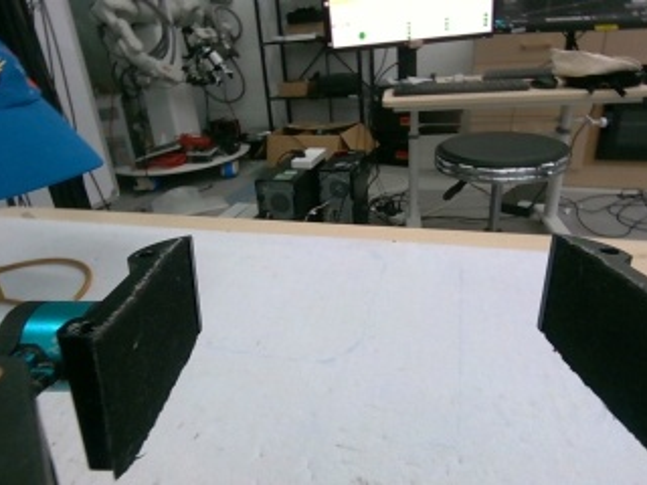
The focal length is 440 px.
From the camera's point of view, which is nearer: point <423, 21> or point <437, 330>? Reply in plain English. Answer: Point <437, 330> is the nearer one.
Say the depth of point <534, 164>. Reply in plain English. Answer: Its depth is about 983 mm.
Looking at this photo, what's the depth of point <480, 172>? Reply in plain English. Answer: Maybe 1005 mm.
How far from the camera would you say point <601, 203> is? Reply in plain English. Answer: It's roughly 2174 mm from the lens.
